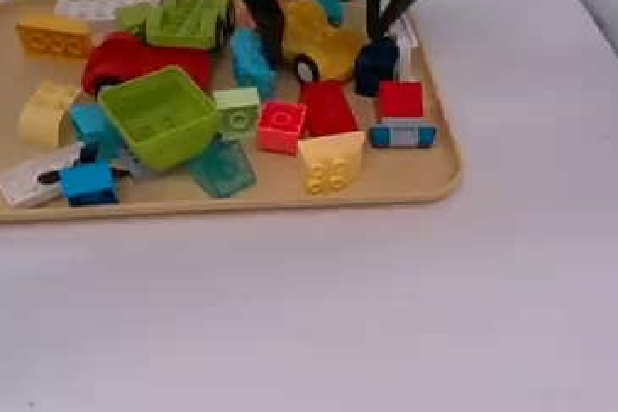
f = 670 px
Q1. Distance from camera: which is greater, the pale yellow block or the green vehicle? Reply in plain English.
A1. I think the green vehicle.

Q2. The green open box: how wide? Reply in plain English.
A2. Just about 2.7 inches.

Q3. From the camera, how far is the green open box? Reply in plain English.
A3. Maybe 18.7 inches.

